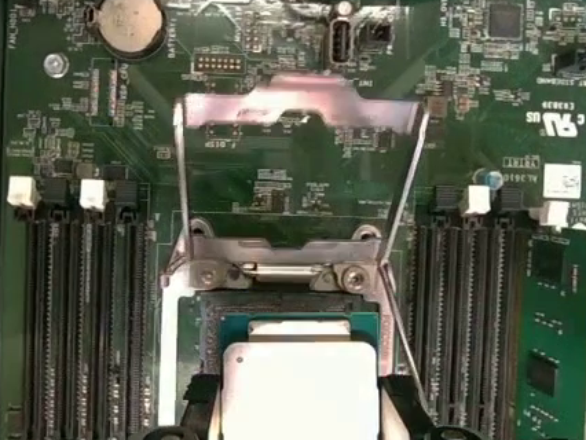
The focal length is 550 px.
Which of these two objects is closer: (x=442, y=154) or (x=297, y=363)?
(x=297, y=363)

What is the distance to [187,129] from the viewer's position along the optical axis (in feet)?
0.575

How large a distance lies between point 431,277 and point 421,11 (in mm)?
88

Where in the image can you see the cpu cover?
(299, 101)

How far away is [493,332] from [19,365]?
6.06 inches

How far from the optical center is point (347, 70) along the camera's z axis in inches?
6.98

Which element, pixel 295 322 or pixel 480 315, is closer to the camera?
pixel 295 322

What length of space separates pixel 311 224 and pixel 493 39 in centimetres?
8.7

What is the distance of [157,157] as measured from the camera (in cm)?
17.3

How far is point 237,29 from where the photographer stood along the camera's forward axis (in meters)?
0.173

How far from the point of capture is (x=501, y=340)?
18.7 centimetres

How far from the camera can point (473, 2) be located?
0.180 meters

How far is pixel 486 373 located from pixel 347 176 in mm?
80

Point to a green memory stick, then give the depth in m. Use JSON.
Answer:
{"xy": [546, 319], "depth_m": 0.171}

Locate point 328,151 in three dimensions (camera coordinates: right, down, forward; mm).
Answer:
(11, -22, 179)

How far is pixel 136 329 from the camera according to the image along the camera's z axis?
0.175 m

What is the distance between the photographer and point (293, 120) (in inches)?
6.96

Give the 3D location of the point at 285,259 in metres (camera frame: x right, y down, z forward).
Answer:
(-0.003, 0.012, 0.174)
